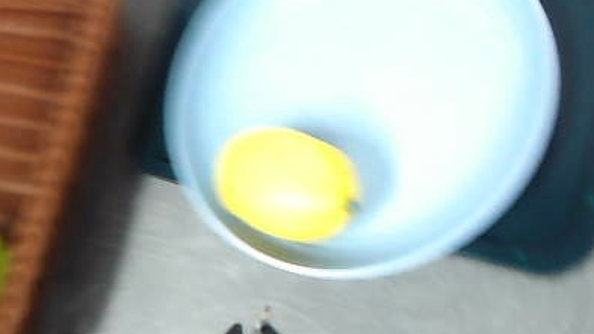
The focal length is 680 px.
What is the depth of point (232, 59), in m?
0.397
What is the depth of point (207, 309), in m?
0.386
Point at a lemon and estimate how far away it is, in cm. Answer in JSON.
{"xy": [289, 185], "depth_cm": 31.9}
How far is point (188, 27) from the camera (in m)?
0.433
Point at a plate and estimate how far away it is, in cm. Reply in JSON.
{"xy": [420, 32], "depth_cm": 36.7}
